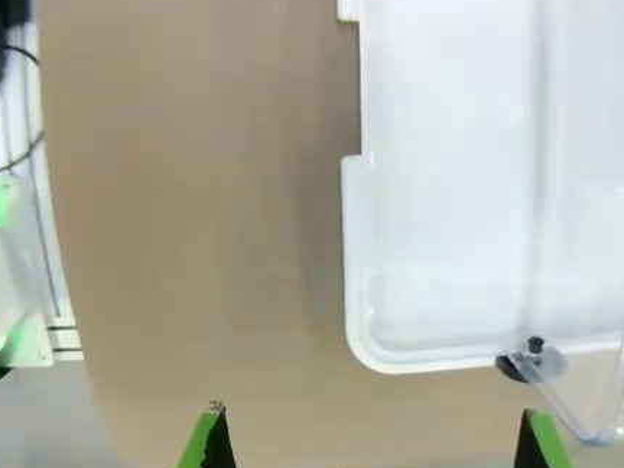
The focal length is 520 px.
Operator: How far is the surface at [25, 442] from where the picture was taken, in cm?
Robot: 153.5 cm.
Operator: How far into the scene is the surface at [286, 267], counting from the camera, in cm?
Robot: 42.3 cm.
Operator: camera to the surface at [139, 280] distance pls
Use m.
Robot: 0.423 m.
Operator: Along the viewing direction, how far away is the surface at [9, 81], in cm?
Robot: 51.6 cm.
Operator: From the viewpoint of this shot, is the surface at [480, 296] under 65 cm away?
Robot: Yes.
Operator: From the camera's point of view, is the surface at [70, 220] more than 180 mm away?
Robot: Yes.
